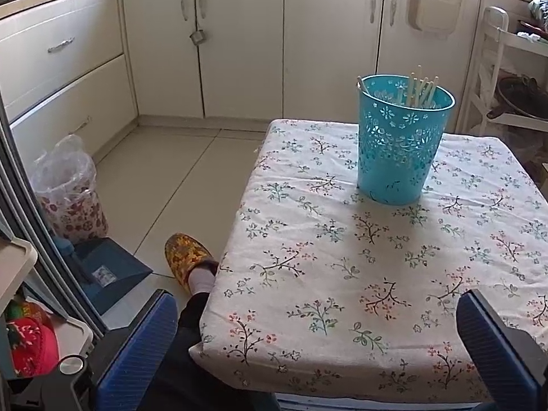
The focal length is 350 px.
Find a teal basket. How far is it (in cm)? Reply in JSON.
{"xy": [400, 138], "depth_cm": 42.5}
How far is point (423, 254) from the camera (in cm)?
42.1
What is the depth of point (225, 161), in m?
1.357
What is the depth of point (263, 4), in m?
1.180
